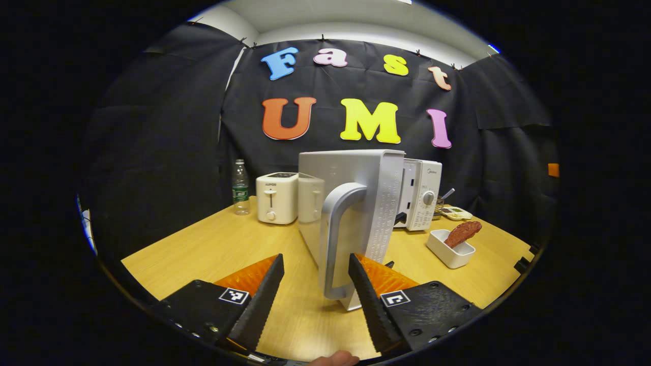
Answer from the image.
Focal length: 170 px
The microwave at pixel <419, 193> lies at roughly 383 mm from the camera.
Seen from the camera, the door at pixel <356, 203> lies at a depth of 136 mm.
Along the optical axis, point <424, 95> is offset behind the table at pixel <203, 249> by 469 mm.
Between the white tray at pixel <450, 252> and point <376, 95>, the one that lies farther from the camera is point <376, 95>.
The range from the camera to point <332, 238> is 128 mm.
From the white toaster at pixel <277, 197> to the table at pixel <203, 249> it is 257 mm.
